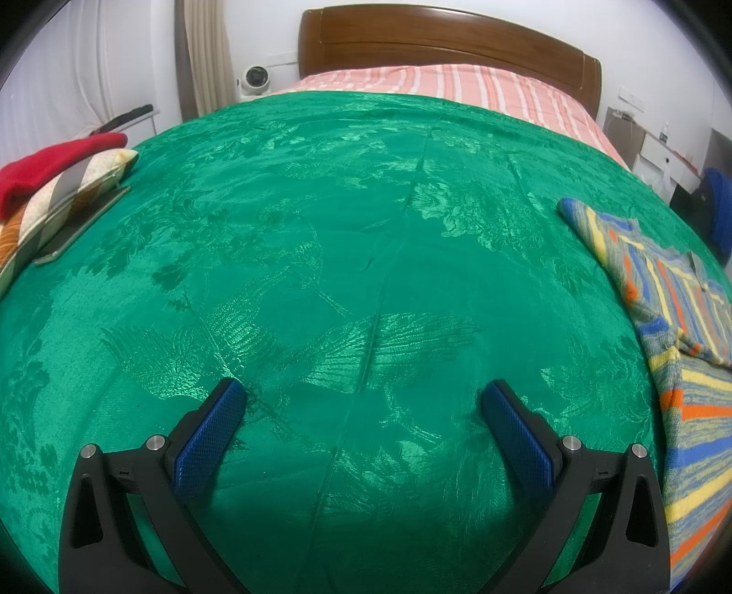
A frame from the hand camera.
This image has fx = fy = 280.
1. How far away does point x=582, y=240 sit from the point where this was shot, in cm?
16.9 centimetres
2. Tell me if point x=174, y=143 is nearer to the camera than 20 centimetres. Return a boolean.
False
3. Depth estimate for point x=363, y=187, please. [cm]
19.4 centimetres
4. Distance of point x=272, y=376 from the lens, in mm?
92 millimetres
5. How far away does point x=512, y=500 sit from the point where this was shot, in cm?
6.2 centimetres
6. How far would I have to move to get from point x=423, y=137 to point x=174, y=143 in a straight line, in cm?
41.5 centimetres
